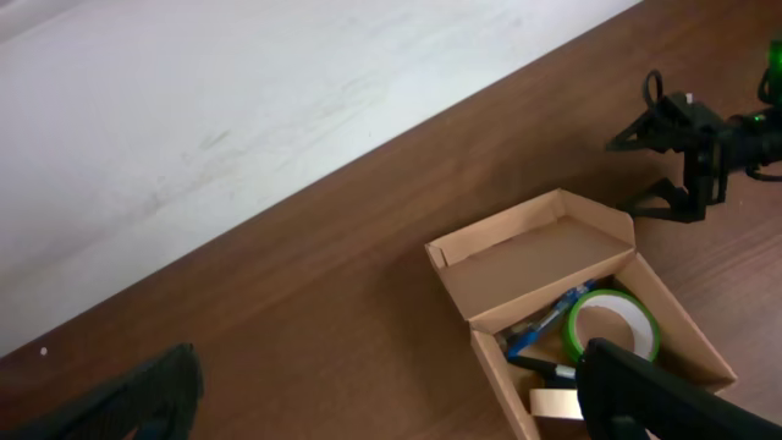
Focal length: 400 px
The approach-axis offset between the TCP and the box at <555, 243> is 36 centimetres.
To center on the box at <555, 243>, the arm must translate right.
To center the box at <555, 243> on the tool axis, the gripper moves 20 centimetres right and 17 centimetres down.
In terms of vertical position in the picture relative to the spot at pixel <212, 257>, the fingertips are further down.
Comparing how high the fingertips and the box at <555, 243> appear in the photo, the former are lower.
